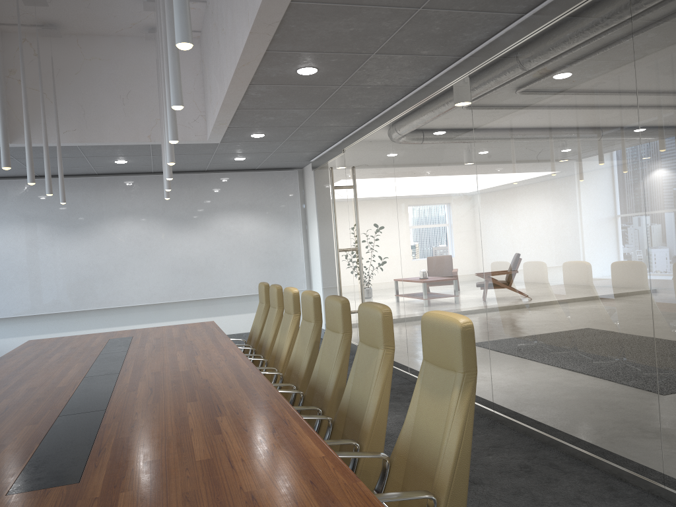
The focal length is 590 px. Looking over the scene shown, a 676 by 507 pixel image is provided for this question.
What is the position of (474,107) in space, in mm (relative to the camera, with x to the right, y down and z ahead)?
(1299, -1393, 5579)

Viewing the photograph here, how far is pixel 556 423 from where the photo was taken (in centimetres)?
473

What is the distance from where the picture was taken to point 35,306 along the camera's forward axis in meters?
10.6

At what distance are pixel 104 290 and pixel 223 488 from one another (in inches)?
380

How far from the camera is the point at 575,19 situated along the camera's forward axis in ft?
13.7

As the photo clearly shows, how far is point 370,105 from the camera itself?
23.8ft

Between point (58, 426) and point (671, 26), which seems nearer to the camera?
point (58, 426)

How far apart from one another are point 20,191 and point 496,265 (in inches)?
352

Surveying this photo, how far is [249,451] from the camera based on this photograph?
101 inches

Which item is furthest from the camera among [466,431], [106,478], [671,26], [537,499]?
[537,499]

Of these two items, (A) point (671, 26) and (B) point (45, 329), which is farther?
(B) point (45, 329)

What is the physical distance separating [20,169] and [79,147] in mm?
2228

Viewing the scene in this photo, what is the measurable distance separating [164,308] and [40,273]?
2.28m

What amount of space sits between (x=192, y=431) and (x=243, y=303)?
9081 mm

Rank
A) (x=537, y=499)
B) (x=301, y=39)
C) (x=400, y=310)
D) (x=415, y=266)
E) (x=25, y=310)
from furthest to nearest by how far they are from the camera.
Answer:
(x=25, y=310)
(x=400, y=310)
(x=415, y=266)
(x=301, y=39)
(x=537, y=499)

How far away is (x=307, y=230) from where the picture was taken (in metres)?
12.3

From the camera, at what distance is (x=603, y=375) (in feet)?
13.7

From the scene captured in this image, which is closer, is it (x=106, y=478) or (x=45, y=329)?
(x=106, y=478)

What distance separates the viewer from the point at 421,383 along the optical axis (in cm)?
299

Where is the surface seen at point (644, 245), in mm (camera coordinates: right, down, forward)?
(1961, -53, 3744)

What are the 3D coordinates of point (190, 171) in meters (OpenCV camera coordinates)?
(-2.91, -1.62, 11.53)

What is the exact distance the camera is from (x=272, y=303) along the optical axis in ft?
21.7

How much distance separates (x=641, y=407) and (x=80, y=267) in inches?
385
